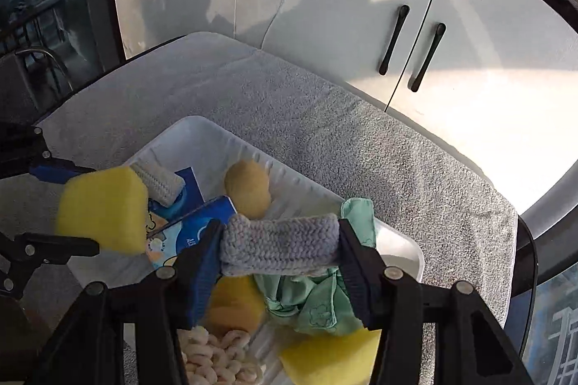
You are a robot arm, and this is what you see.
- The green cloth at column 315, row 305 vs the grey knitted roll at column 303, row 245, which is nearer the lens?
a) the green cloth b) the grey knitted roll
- b)
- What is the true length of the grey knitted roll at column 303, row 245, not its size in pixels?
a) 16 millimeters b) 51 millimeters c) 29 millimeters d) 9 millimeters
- b)
